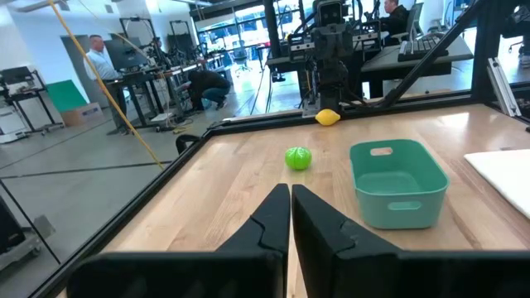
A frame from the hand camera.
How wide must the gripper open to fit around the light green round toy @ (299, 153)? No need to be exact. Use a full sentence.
In reality, the light green round toy @ (299, 153) is 5 cm wide.
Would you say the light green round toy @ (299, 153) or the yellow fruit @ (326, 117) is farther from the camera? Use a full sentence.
Checking the light green round toy @ (299, 153) against the yellow fruit @ (326, 117), the farther from the camera turns out to be the yellow fruit.
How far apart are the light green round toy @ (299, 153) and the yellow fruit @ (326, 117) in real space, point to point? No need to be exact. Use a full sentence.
The actual distance between the light green round toy @ (299, 153) and the yellow fruit @ (326, 117) is close to 23 cm.
